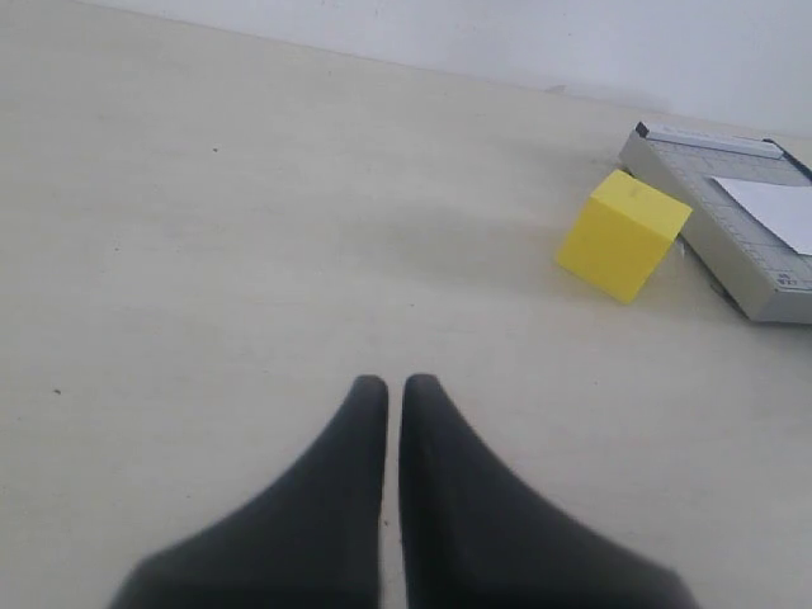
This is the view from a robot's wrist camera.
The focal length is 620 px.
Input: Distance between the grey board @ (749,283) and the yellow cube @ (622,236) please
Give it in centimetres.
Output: Looks like 11.9 centimetres.
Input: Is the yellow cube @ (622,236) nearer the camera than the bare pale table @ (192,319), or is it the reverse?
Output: The bare pale table is nearer the lens.
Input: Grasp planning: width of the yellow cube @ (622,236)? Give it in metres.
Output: It's about 0.061 metres across.
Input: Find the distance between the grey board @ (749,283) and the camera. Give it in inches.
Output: Around 18.0 inches.
